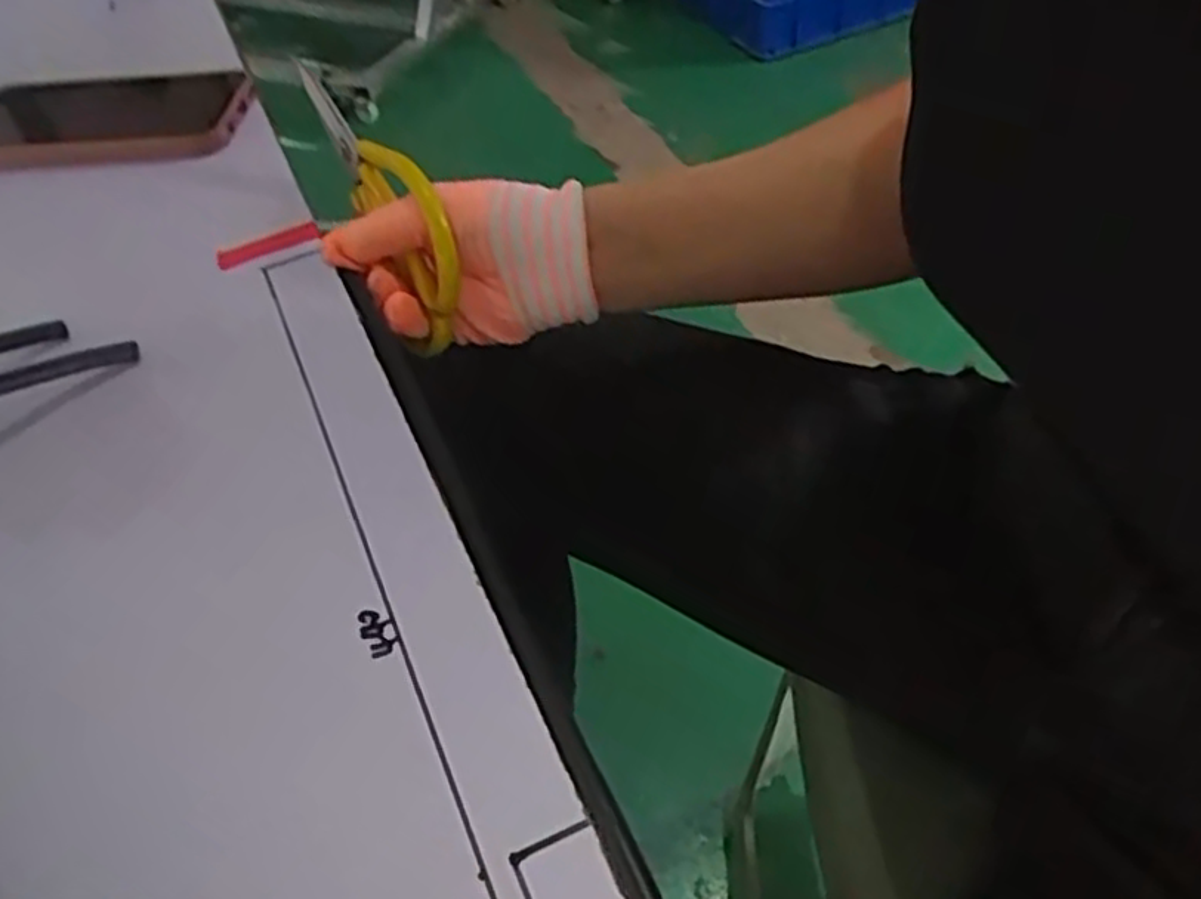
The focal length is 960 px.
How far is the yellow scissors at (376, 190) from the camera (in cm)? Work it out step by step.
Opposite edges: (298, 60), (422, 356)
Physical size across the line of sight ≈ 15.2 cm
Size in pixels = √((422 - 298)² + (356 - 60)²) = 321 px
Distance = focal length · physical size / size in pixels = 960 · 15.2 / 321 = 45.5 cm
